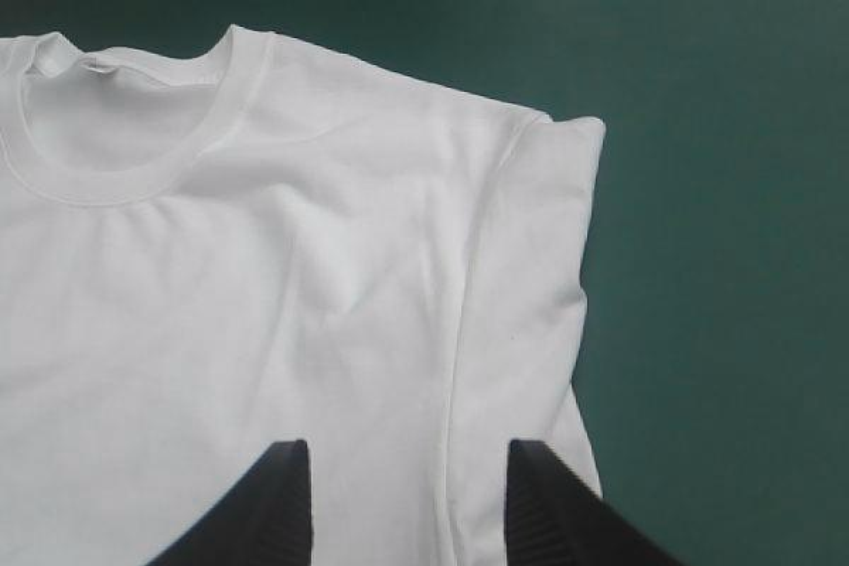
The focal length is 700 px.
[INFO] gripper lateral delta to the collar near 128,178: Left by 15.0 centimeters
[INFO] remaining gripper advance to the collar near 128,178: 28.7 centimeters
